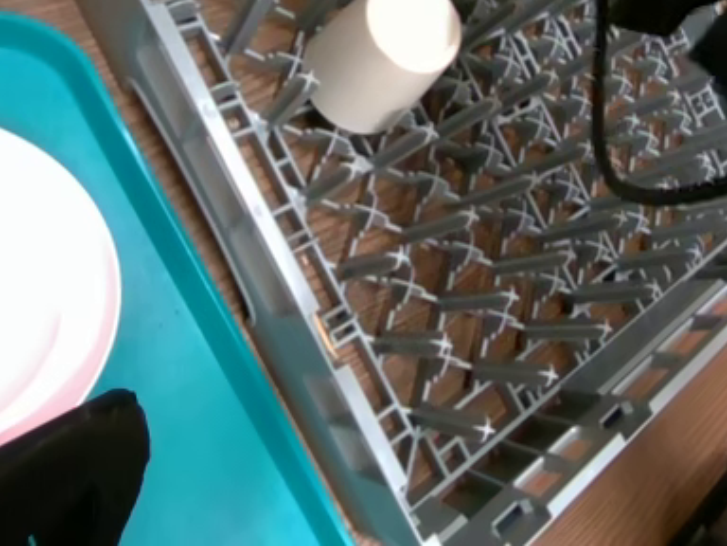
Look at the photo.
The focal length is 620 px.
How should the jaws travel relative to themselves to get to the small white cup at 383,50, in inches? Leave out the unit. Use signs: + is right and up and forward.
-1.1, 0.2, 9.8
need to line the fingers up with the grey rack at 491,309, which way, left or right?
right
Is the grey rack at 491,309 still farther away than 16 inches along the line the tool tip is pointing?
no
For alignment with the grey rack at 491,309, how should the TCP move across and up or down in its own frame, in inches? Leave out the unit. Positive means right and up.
1.3, -6.4
